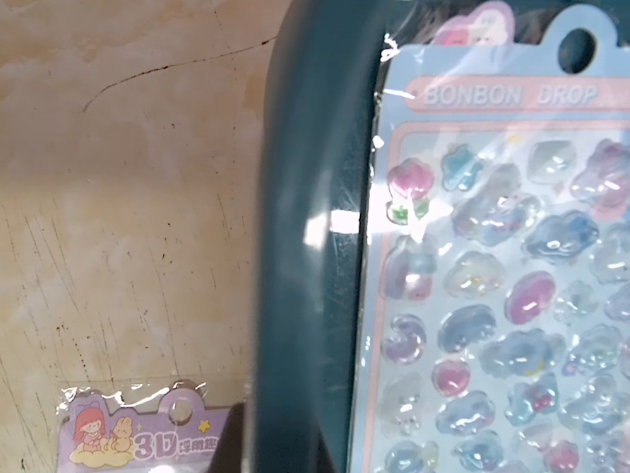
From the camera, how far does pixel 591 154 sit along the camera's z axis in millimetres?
110

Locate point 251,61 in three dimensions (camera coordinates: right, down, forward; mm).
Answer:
(-30, -76, 209)

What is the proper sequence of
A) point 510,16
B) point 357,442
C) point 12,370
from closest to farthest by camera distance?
point 510,16 → point 357,442 → point 12,370

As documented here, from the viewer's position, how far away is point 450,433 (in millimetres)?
127

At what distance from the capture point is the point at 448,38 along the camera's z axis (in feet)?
0.305

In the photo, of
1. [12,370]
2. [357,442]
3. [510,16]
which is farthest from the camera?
[12,370]

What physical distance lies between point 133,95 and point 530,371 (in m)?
0.168

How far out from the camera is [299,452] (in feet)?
0.225

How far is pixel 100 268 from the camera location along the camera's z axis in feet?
0.620

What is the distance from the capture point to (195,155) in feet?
0.661

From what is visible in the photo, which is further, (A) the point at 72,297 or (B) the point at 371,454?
(A) the point at 72,297

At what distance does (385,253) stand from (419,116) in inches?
1.11

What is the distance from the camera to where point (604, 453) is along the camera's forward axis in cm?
14.4

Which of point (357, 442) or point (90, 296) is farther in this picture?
point (90, 296)

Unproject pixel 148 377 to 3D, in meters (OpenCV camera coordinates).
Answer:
(-0.069, 0.053, 0.198)

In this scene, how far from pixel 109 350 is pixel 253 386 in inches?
5.96

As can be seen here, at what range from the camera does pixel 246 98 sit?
0.209m

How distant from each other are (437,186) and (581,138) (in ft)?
0.111

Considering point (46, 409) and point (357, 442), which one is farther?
point (46, 409)

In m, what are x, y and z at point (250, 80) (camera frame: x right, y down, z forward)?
(-0.030, -0.067, 0.209)

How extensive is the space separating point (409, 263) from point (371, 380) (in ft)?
0.090

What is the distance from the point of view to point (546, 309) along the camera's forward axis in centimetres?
12.2

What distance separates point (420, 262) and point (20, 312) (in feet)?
0.514
